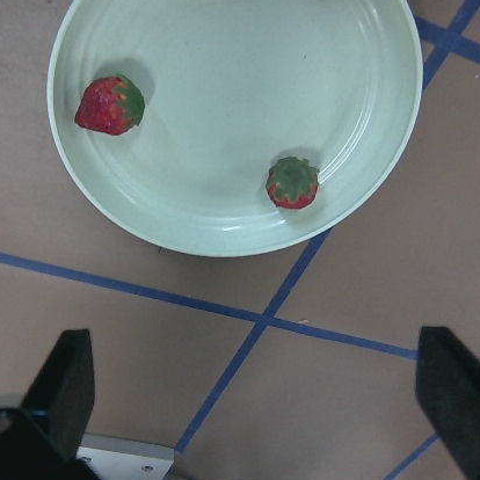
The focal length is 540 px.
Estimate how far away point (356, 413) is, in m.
0.502
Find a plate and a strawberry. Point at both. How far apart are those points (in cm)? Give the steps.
Plate: pixel (266, 43), depth ≈ 28.6 cm
Strawberry: pixel (110, 107), depth ≈ 27.2 cm
Difference across the image ≈ 8.7 cm
Depth difference = 28.6 - 27.2 = 1.4 cm
Total distance = sqrt(difference across the image^2 + depth difference^2) = sqrt(8.7^2 + 1.4^2) = 8.8 cm
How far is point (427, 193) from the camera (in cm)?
35.7
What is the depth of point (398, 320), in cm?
43.0
